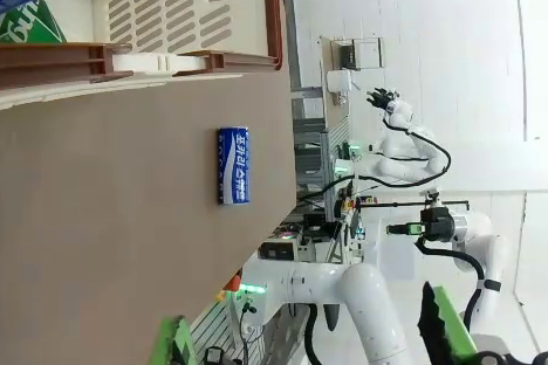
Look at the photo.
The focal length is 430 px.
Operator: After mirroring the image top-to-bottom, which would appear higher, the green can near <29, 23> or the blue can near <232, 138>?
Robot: the blue can
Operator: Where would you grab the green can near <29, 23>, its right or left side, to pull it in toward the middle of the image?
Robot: right
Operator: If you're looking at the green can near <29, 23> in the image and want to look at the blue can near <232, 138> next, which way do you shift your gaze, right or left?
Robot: right
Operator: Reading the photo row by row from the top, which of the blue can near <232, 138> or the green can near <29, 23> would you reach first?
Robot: the green can
